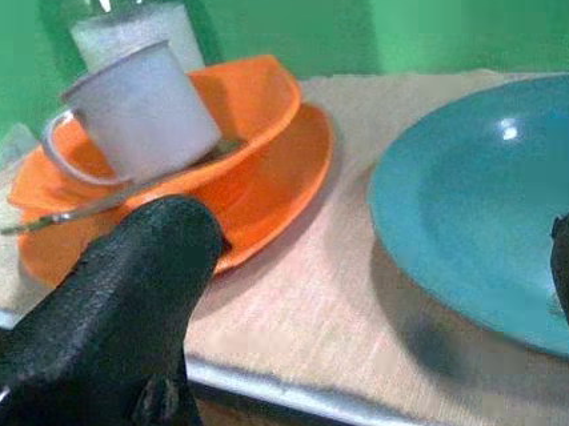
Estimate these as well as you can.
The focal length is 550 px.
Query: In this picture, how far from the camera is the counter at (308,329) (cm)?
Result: Somewhere near 24.3 cm.
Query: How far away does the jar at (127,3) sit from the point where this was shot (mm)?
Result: It's 445 mm away.
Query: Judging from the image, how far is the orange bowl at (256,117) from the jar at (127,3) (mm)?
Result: Looks like 174 mm.
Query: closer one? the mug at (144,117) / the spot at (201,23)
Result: The nearer one is the mug at (144,117).
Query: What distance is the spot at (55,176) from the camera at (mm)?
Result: That's 332 mm.
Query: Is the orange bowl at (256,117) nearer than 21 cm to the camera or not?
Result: no
